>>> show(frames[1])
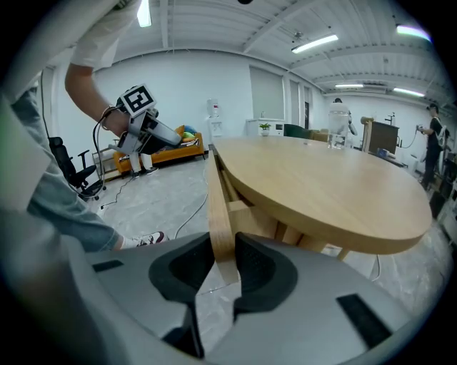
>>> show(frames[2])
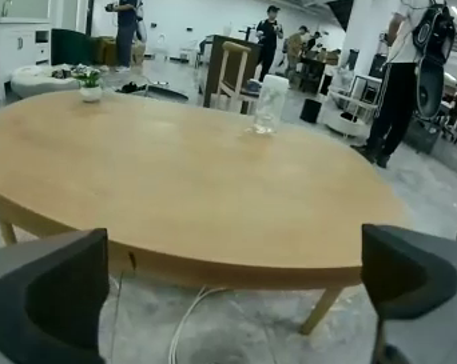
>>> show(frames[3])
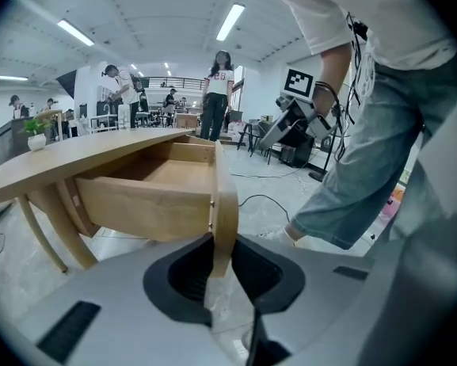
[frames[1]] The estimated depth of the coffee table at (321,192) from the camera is 7 cm.
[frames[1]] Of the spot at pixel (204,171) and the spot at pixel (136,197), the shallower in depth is the spot at pixel (136,197).
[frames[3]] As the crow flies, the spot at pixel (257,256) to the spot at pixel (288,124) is 26 cm.
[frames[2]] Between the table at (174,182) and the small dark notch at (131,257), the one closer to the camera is the small dark notch.
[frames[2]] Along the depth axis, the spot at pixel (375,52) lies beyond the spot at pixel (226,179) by 258 cm.
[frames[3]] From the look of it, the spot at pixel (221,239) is 9 cm from the camera.
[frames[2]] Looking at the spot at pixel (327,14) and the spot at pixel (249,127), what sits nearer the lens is the spot at pixel (249,127).
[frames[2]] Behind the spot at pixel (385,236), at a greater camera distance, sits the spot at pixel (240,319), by 47 cm.
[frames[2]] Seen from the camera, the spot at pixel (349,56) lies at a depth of 354 cm.
